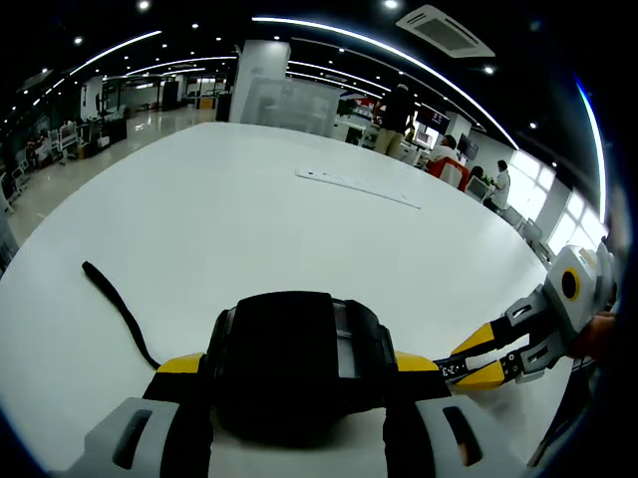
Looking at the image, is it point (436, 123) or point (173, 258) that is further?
point (436, 123)

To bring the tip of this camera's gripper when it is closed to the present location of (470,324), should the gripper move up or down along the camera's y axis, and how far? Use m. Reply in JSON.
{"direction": "down", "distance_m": 0.031}

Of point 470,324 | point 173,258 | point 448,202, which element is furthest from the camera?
point 448,202

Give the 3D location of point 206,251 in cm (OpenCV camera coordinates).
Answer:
(-10.2, -0.1, 19.4)

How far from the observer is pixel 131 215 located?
202mm

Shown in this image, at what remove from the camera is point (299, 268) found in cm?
20.7

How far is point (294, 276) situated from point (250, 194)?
0.162 meters

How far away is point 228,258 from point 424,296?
0.218 metres

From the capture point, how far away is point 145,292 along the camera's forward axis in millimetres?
140

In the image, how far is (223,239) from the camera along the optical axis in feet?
0.696

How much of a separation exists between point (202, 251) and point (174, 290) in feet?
0.174

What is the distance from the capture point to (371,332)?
0.074 m

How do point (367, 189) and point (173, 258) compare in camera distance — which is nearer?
point (173, 258)

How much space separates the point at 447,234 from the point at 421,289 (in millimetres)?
230

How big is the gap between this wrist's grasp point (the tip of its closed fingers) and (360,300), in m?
0.091

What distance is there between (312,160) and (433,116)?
4779mm

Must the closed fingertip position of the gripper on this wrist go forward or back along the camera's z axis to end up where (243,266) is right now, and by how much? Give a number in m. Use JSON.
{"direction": "forward", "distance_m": 0.076}

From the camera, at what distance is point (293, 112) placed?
885mm

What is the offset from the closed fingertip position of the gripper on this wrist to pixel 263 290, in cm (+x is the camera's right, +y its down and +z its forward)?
(-4.3, -2.6, 6.2)

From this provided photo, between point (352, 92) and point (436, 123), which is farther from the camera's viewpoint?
point (352, 92)

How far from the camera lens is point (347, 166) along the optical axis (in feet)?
1.737

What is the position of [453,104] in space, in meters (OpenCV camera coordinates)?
(4.146, -4.284, 3.860)

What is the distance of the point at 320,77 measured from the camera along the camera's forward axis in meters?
4.336

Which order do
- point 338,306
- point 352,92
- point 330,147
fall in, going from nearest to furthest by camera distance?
1. point 338,306
2. point 330,147
3. point 352,92

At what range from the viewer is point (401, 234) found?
0.313m

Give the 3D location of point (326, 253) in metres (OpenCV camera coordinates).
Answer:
(0.019, 0.001, 0.234)

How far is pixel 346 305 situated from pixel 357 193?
1.155 feet
